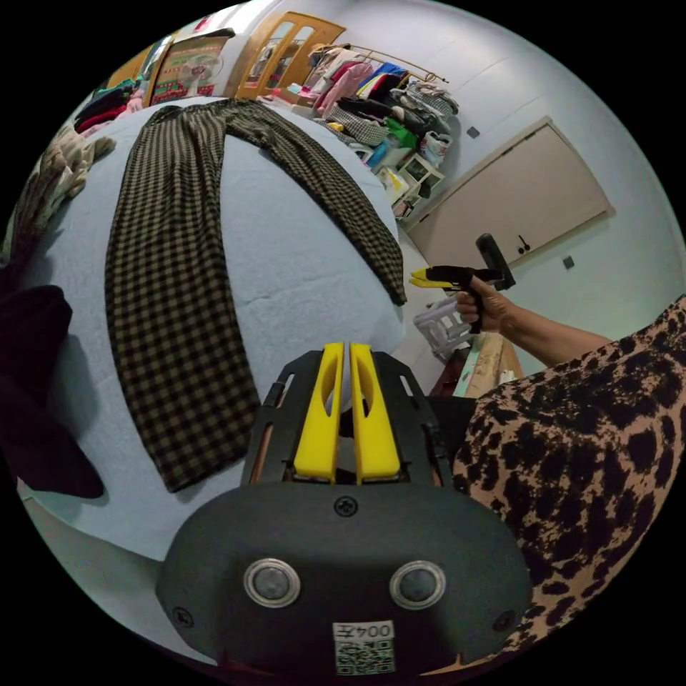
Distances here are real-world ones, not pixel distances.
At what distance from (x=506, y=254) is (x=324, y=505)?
231.8 cm

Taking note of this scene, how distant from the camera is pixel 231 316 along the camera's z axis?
7.72 inches

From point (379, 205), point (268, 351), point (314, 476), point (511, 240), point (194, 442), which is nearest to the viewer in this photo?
point (314, 476)

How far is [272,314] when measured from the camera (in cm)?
23.1

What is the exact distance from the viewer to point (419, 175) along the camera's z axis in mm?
1355

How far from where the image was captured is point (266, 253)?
0.246 meters

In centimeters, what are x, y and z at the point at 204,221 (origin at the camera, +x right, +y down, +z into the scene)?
(-18.5, -16.8, 19.4)

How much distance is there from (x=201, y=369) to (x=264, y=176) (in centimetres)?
37.1

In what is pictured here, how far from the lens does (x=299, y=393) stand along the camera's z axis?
0.087 metres

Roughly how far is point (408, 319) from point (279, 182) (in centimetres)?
154.6

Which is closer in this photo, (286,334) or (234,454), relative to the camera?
(234,454)

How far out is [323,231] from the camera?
1.027ft

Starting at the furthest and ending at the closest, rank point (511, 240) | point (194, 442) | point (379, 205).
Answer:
point (511, 240) → point (379, 205) → point (194, 442)

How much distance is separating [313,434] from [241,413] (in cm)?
14.6

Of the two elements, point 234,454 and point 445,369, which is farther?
point 445,369

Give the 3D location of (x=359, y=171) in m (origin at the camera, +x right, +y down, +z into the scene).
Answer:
(0.041, -0.513, 0.451)

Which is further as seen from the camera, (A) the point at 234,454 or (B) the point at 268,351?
(B) the point at 268,351

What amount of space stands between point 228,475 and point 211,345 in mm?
135

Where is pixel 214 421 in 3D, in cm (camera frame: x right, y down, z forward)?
(-12.8, 7.1, 16.5)

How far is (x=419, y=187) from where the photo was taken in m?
1.448

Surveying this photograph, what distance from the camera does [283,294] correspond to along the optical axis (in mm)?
245

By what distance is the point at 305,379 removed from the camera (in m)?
0.094

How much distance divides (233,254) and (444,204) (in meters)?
2.281
